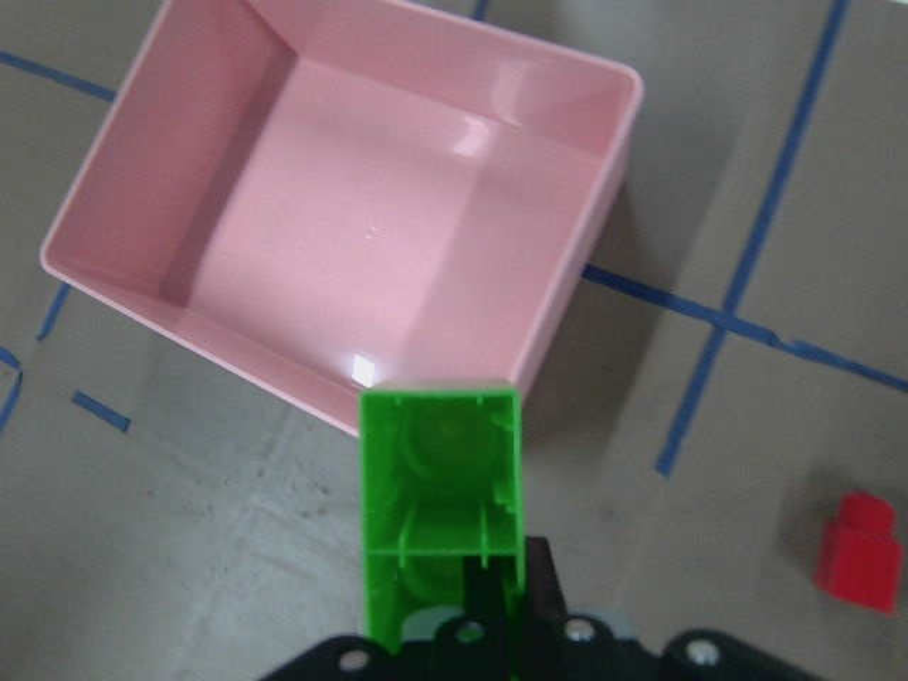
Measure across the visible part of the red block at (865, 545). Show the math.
Actual size ≈ 5.9 cm
Opposite edges: (852, 602), (876, 498)
Size in the image = √((876 - 852)² + (602 - 498)²) = 107 px
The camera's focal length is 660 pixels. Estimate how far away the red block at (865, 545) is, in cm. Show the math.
Depth = focal length × actual size / size in the image = 660 × 5.9 / 107 = 36.4 cm
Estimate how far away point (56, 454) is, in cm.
52.0
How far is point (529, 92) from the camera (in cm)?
40.9
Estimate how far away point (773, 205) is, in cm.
42.1
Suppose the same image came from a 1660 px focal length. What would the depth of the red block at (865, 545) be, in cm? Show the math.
Depth = focal length × actual size / size in the image = 1660 × 5.9 / 107 = 91.5 cm
